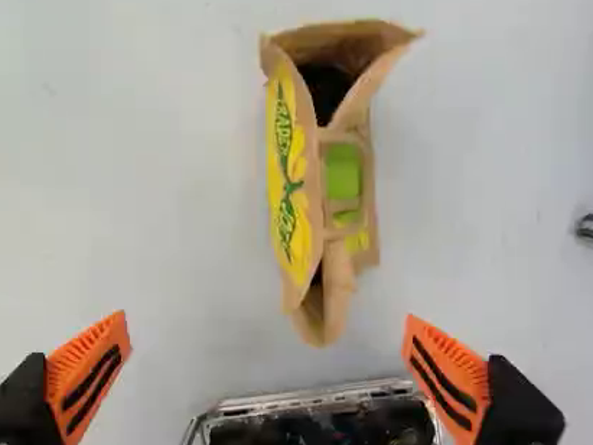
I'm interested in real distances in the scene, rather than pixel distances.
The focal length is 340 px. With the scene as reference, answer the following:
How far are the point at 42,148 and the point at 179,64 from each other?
1.229 ft

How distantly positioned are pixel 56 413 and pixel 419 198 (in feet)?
2.586

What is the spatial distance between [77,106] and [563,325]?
3.995 feet

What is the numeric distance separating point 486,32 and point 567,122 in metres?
0.257

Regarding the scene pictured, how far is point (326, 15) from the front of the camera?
0.746 metres

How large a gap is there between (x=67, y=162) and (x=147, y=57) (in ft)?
0.991

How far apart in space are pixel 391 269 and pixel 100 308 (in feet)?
2.317

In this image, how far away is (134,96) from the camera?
0.754 m

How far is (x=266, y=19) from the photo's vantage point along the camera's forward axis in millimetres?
745

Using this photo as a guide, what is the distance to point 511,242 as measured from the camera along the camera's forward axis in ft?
2.679

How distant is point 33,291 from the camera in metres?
0.791

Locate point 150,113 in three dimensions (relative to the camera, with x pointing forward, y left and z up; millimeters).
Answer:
(758, 324, 241)

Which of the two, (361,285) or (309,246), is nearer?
(309,246)

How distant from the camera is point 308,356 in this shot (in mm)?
813

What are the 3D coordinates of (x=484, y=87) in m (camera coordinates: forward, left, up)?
(0.786, -0.390, 0.281)

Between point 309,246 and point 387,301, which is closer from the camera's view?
point 309,246

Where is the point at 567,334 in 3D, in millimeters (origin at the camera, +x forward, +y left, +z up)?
(837, -625, -261)

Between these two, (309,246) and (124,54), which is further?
(124,54)

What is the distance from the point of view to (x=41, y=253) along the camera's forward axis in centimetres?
78.3

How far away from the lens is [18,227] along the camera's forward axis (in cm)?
77.7

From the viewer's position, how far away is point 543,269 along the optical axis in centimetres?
82.3
